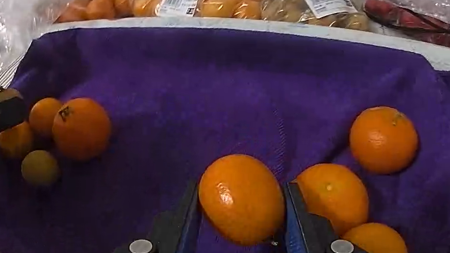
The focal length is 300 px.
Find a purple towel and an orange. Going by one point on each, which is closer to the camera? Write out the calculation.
Purple towel: pixel (188, 98), depth ≈ 22.1 cm
Orange: pixel (239, 193), depth ≈ 10.1 cm
Compare the depths: 10.1 < 22.1
Answer: orange
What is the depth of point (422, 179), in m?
0.136
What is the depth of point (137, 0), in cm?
34.0
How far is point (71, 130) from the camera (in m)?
0.166
